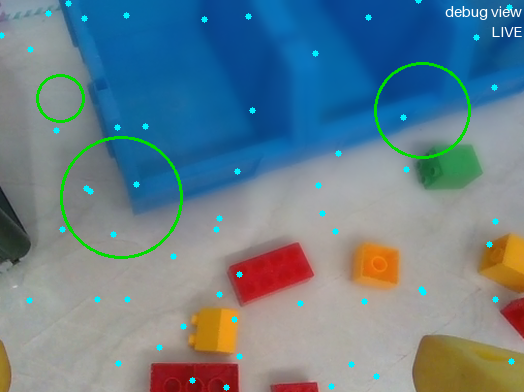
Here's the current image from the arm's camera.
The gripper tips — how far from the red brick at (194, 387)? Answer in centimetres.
Approx. 22.0 cm
